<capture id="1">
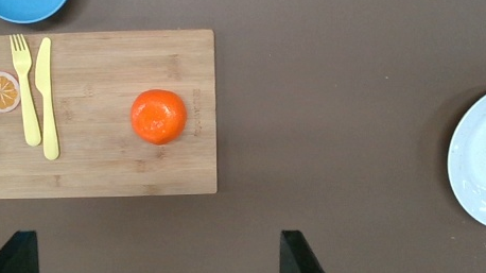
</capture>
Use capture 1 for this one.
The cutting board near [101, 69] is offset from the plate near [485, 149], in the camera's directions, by 56.0 cm left, 11.6 cm up and 2.1 cm back.
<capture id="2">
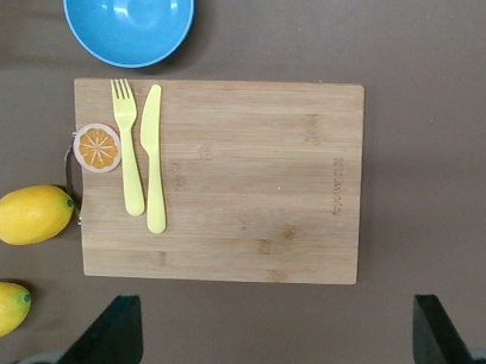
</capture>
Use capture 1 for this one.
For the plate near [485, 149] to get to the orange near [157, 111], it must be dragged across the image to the left.
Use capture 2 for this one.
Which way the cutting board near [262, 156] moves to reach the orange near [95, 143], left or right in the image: left.
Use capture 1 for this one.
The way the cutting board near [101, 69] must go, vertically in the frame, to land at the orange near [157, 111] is down.
